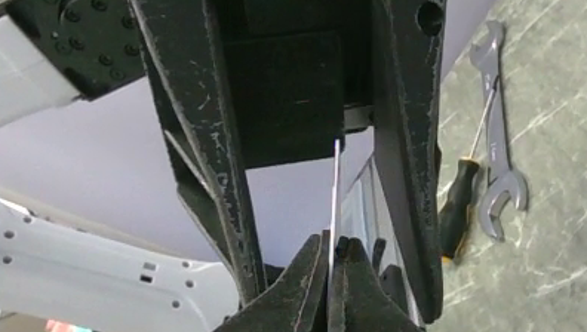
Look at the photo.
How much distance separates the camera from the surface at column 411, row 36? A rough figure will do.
roughly 175 mm
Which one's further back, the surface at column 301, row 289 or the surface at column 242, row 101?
the surface at column 242, row 101
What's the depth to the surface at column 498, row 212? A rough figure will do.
roughly 458 mm
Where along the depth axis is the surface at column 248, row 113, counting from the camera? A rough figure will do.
roughly 215 mm
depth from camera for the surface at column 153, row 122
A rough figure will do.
roughly 723 mm
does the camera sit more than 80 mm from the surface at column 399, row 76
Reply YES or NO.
YES
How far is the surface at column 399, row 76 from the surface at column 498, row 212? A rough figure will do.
roughly 315 mm
